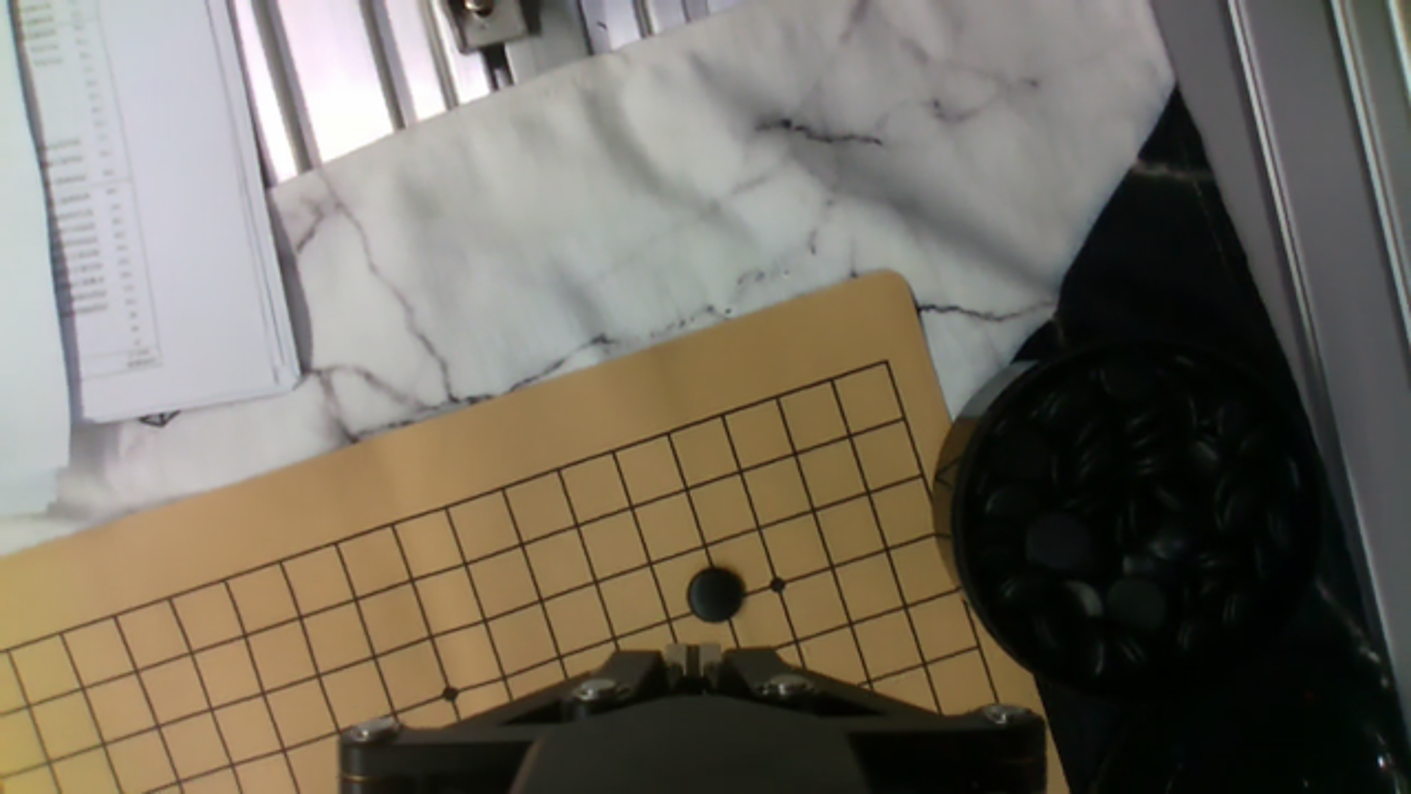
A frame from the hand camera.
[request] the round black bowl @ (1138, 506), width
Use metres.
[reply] 0.129m
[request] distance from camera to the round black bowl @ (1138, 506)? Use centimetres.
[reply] 35.5cm
